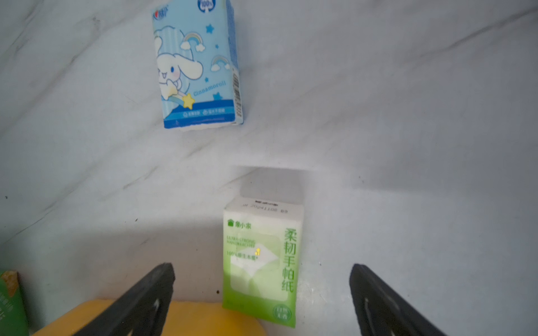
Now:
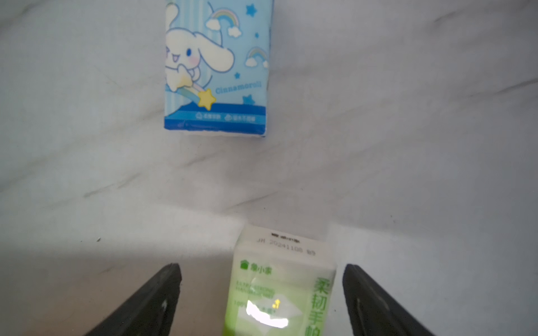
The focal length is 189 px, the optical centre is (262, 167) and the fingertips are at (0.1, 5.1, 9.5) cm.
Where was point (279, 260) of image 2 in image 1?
[257, 218]
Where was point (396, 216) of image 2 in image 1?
[363, 176]
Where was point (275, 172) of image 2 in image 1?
[255, 152]
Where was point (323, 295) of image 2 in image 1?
[293, 242]
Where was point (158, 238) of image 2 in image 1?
[176, 214]
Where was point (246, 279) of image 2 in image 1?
[233, 234]
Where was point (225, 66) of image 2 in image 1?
[197, 74]
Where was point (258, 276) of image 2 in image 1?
[241, 230]
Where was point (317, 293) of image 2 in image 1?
[287, 241]
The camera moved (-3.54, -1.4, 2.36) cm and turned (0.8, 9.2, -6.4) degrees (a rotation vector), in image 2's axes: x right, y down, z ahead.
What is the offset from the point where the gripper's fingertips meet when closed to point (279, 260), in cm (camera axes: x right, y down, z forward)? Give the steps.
In image 1: (257, 218)
Lens distortion: small
Corrected for the turn = (257, 218) rotated by (-0.8, -9.2, 6.4) degrees = (220, 219)
Parallax in x = 220 − 279 = -59 px
Pixels from centre = 220 − 262 = -42 px
Depth = (focal length × move right − pixels from centre × move ahead) ÷ parallax = (189 × (-3.54) − (-42) × 2.36) ÷ (-59) = (-669.06 − (-99.12)) ÷ (-59) = -569.94 ÷ (-59) = 9.7 cm
Right of the camera ≈ 0.9 cm
Down from the camera ≈ 4.4 cm
Offset = (right, down, depth) − fingertips = (0.9, 4.4, 9.7) − (0.1, 5.1, 9.5) = (0.8, -0.7, 0.2) cm
Between the fingers? yes
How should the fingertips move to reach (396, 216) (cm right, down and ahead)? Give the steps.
In image 1: (363, 176)
Lens distortion: small
Corrected for the turn = (363, 176) rotated by (-0.8, -9.2, 6.4) degrees = (325, 187)
Parallax in x = 325 − 396 = -71 px
Pixels from centre = 325 − 262 = 63 px
Depth = (focal length × move right − pixels from centre × move ahead) ÷ parallax = (189 × (-3.54) − 63 × 2.36) ÷ (-71) = (-669.06 − 148.68) ÷ (-71) = -817.74 ÷ (-71) = 11.5 cm
Right of the camera ≈ 8.2 cm
Down from the camera ≈ 2.8 cm
Offset = (right, down, depth) − fingertips = (8.2, 2.8, 11.5) − (0.1, 5.1, 9.5) = (8.1, -2.3, 2.0) cm
Between the fingers? no
